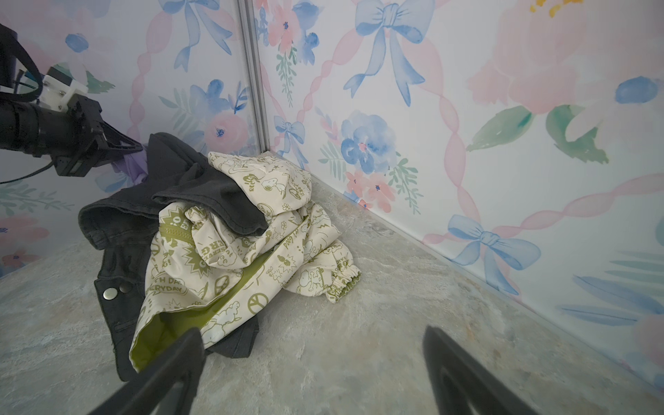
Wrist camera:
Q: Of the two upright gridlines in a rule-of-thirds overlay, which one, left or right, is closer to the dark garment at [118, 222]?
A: left
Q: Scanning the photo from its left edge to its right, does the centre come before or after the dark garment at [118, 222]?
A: after
